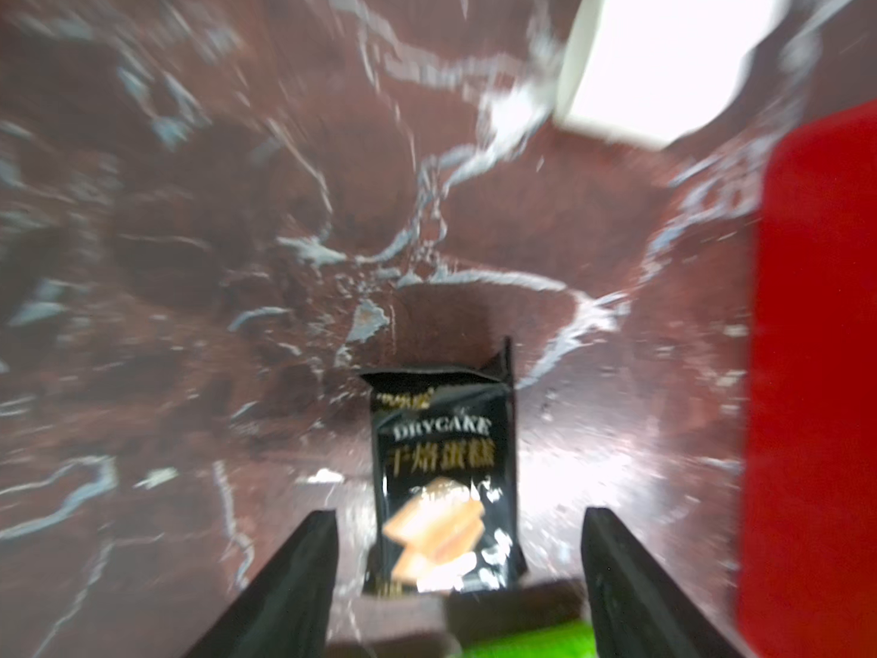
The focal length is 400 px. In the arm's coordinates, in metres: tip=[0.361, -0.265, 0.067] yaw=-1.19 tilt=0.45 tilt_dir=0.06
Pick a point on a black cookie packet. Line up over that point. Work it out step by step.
Black cookie packet: at (442, 410)
Spot straight below the gripper: (447, 482)
Offset right in the picture ≈ -0.003 m
Offset up in the picture ≈ 0.020 m
Picture right, in the arm's axes = (cos(yaw), sin(yaw)) = (cos(-1.19), sin(-1.19)) = (0.372, -0.928)
Picture up, in the arm's axes = (-sin(yaw), cos(yaw)) = (0.928, 0.372)
Move = offset right × picture right + offset up × picture up = -0.003 × (0.372, -0.928) + 0.020 × (0.928, 0.372) = (0.017, 0.010) m
Target = tip + move = (0.361, -0.265) + (0.017, 0.010) = (0.378, -0.255) m
Distance to move = √(0.017² + 0.010²) = 0.01972 m
Lined up before moving (within 0.02 m)? 0.01972 < 0.02, so yes
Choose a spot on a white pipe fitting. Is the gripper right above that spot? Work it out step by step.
White pipe fitting: at (676, 15)
Spot straight below the gripper: (447, 482)
Offset right in the picture ≈ 0.051 m
Offset up in the picture ≈ 0.111 m
Picture right, in the arm's axes = (cos(yaw), sin(yaw)) = (cos(-1.19), sin(-1.19)) = (0.372, -0.928)
Picture up, in the arm's axes = (-sin(yaw), cos(yaw)) = (0.928, 0.372)
Move = offset right × picture right + offset up × picture up = 0.051 × (0.372, -0.928) + 0.111 × (0.928, 0.372) = (0.122, -0.006) m
Target = tip + move = (0.361, -0.265) + (0.122, -0.006) = (0.483, -0.271) m
Distance to move = √(0.122² + (-0.006)²) = 0.122 m
Lined up (within 0.02 m)? 0.122 ≥ 0.02, so no
